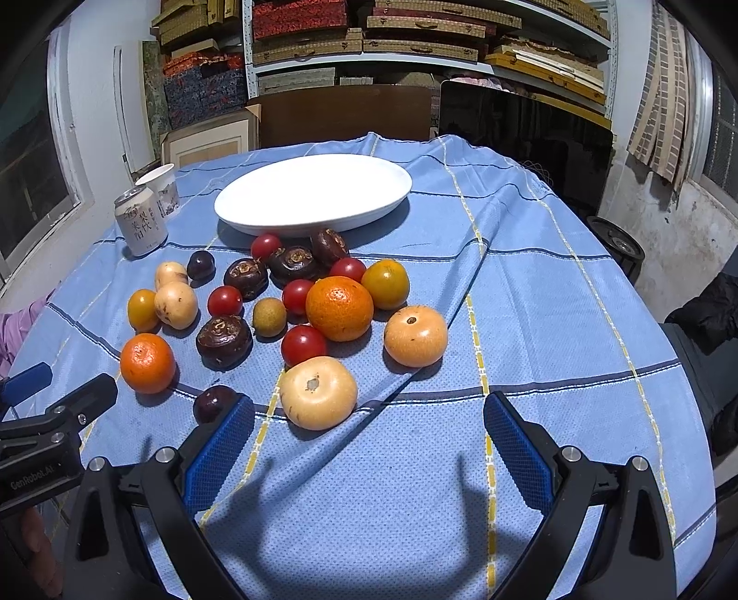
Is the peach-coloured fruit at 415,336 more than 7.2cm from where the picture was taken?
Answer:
Yes.
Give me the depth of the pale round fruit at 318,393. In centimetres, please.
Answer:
14.2cm.
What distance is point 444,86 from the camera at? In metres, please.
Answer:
0.904m.
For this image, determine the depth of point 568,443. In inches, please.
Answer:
5.5in.
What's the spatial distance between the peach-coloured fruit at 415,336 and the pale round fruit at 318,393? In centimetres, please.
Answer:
6.7cm.
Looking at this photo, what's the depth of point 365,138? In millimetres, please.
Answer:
592mm.
